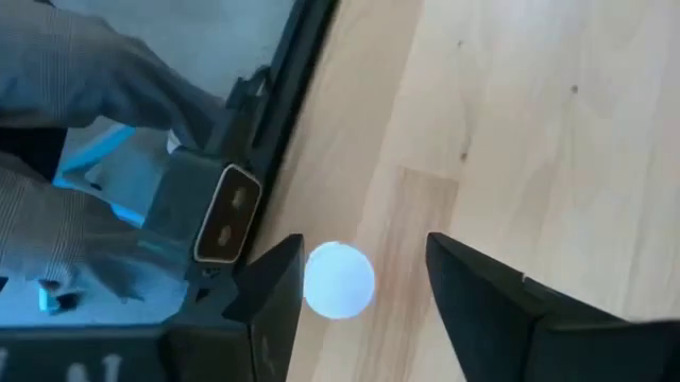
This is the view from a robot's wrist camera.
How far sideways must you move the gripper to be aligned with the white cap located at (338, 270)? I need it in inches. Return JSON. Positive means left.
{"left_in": 0.4}
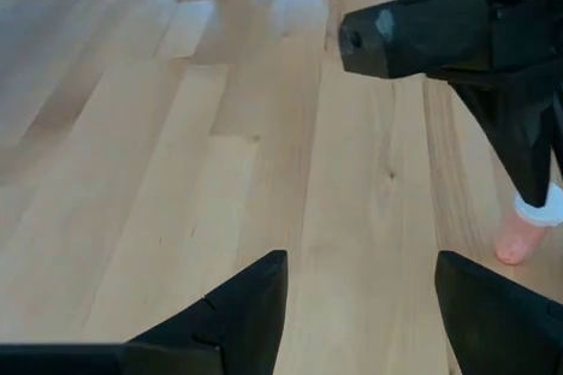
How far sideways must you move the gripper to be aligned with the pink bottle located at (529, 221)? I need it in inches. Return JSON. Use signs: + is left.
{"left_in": -3.9}
